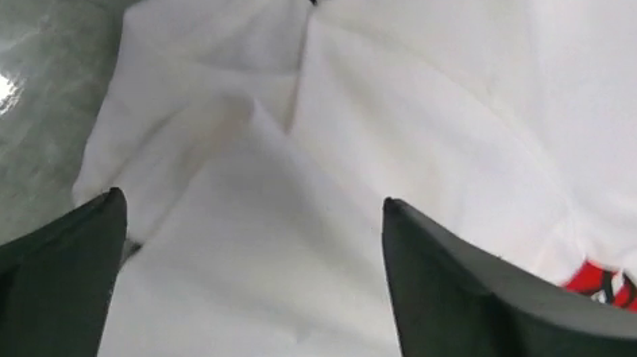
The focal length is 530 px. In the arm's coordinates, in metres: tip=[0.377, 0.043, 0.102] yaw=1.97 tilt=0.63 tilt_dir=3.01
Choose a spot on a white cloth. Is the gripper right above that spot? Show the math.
White cloth: pixel (451, 61)
Where the gripper would land: (191, 121)
Error right in the picture ≈ 0.127 m
Error up in the picture ≈ 0.019 m
Picture right, in the arm's axes = (cos(yaw), sin(yaw)) = (cos(1.97), sin(1.97)) = (-0.389, 0.921)
Picture up, in the arm's axes = (-sin(yaw), cos(yaw)) = (-0.921, -0.389)
Move = error right × picture right + error up × picture up = 0.127 × (-0.389, 0.921) + 0.019 × (-0.921, -0.389) = (-0.067, 0.110) m
Goal = tip + move = (0.377, 0.043) + (-0.067, 0.110) = (0.310, 0.153) m
Length of the move = √((-0.067)² + 0.110²) = 0.129 m
Lined up (within 0.02 m)? 0.129 ≥ 0.02, so no
